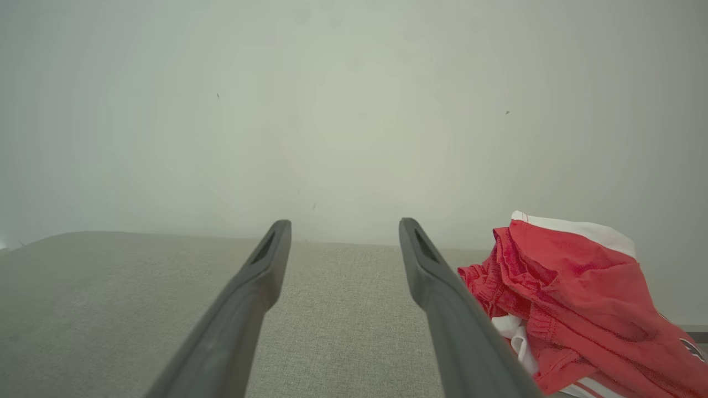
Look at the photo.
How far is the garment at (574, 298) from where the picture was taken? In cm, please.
19.8

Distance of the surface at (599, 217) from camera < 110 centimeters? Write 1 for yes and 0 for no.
1

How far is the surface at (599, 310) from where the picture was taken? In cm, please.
19.6

